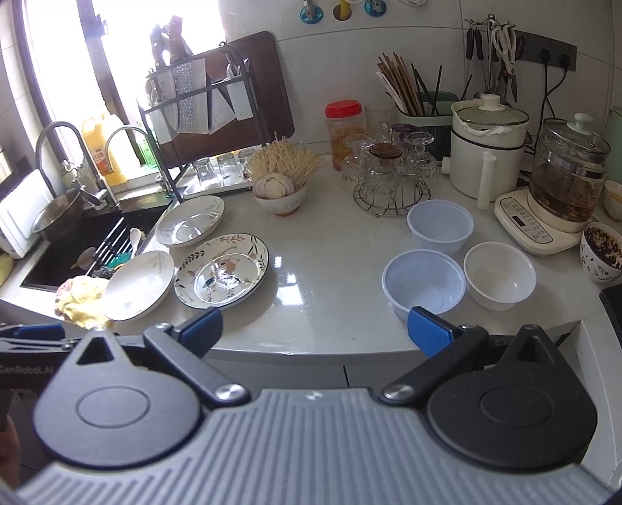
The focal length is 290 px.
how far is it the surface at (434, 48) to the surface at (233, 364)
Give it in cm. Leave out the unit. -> 82
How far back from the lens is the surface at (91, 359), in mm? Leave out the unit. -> 61
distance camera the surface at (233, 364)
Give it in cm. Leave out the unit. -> 42
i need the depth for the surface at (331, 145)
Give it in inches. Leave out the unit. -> 28
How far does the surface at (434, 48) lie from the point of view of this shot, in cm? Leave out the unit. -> 56
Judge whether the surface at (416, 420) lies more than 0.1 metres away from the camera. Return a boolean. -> False
